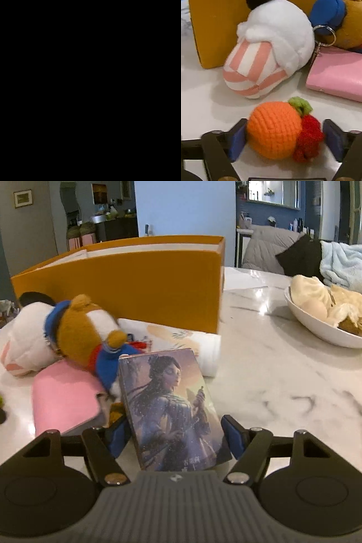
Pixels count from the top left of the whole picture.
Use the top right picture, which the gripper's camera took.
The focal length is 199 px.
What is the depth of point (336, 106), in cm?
17.8
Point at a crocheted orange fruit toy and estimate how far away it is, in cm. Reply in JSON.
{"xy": [276, 132], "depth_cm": 11.7}
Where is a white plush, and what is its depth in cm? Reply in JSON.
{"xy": [271, 46], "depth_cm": 16.5}
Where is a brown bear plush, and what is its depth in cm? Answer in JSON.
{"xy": [354, 22], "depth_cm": 19.1}
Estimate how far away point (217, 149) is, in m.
0.080
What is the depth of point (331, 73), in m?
0.188
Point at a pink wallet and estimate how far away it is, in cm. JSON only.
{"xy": [356, 79], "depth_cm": 18.0}
